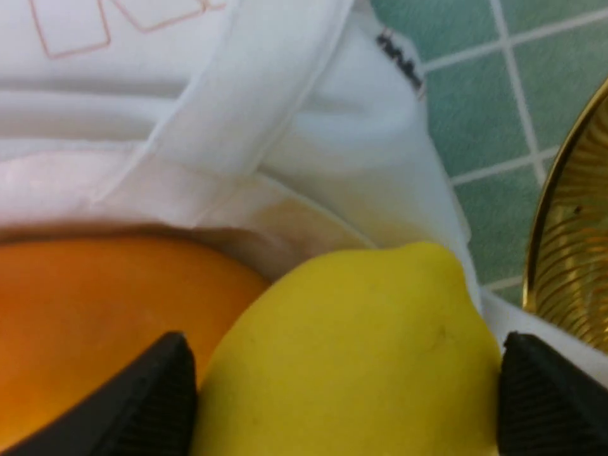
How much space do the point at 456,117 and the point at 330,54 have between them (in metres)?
0.083

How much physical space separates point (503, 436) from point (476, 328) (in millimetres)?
22

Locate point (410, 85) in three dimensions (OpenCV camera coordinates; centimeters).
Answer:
(2.4, -3.2, 12.7)

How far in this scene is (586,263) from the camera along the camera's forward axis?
0.184 meters

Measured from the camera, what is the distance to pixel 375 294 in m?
0.110

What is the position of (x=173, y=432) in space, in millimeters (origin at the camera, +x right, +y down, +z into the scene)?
(-24, 37, 105)

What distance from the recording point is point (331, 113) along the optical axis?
4.78 inches

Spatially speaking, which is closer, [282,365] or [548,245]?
[282,365]

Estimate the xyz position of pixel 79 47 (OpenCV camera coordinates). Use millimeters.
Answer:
(-47, -38, 124)

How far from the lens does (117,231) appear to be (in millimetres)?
138

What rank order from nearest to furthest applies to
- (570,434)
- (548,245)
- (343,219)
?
(570,434)
(343,219)
(548,245)

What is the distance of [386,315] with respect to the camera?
107 millimetres

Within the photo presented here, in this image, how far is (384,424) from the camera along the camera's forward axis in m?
0.099

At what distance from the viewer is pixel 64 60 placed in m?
0.125

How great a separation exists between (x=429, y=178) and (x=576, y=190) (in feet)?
0.244

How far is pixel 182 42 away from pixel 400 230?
64 millimetres

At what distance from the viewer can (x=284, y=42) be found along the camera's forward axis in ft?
0.374

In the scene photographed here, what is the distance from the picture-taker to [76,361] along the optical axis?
11.7 centimetres

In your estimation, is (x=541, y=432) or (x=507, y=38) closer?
(x=541, y=432)

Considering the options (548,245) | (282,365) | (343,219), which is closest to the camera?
(282,365)

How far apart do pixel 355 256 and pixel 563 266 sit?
3.71 inches

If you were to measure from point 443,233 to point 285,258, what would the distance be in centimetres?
4.2
